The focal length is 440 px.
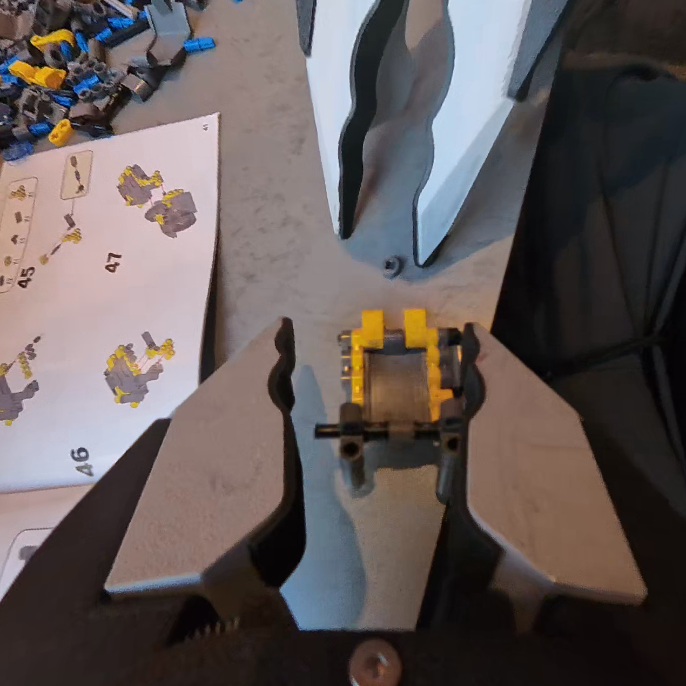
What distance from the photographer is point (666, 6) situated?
3.257 ft

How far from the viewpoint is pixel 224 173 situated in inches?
8.84

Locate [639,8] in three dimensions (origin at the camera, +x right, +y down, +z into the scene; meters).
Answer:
(0.700, -0.784, 1.007)

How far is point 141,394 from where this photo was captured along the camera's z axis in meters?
0.177

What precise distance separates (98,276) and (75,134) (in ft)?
0.327

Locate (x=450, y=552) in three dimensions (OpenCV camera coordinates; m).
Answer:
(0.038, 0.073, 0.145)

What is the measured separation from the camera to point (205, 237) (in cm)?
21.0

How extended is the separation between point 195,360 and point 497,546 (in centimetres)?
14.2

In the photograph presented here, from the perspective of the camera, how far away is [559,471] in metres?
0.076

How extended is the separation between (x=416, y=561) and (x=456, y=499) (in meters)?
0.087

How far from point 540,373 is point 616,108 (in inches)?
7.19

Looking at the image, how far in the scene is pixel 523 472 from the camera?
0.076 metres

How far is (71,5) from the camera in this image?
10.87 inches

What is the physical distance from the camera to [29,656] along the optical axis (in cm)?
5.6

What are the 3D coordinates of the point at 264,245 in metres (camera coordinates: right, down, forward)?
(-0.035, -0.044, 0.204)

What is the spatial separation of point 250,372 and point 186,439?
0.078ft

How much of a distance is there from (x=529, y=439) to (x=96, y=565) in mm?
76

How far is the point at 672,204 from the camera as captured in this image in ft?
0.820
